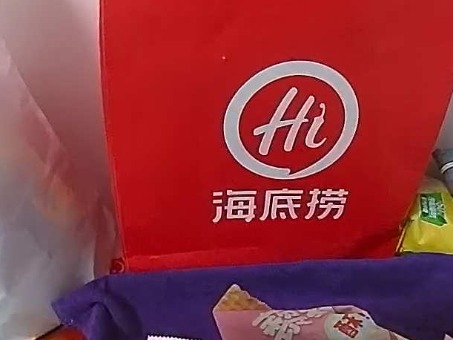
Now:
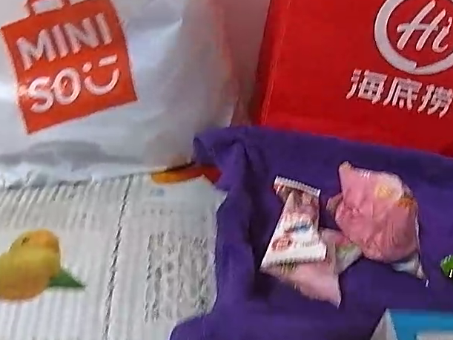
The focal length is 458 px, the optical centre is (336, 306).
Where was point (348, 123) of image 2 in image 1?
[226, 249]
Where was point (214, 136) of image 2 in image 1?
[70, 301]
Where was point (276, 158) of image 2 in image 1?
[148, 308]
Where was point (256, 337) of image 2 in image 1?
out of view
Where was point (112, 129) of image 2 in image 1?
out of view
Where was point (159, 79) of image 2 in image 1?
out of view
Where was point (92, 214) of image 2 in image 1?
out of view
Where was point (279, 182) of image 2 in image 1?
out of view
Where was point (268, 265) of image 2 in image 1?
out of view
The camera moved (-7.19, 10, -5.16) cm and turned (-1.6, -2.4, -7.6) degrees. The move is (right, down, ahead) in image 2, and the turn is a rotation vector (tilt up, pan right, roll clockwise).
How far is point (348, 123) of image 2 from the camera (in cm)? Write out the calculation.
In image 1: (226, 249)
Lens distortion: too large to triangulate
Estimated depth: about 37.8 cm
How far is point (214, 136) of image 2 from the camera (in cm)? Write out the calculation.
In image 1: (70, 301)
Lens distortion: too large to triangulate
Estimated depth: about 33.3 cm
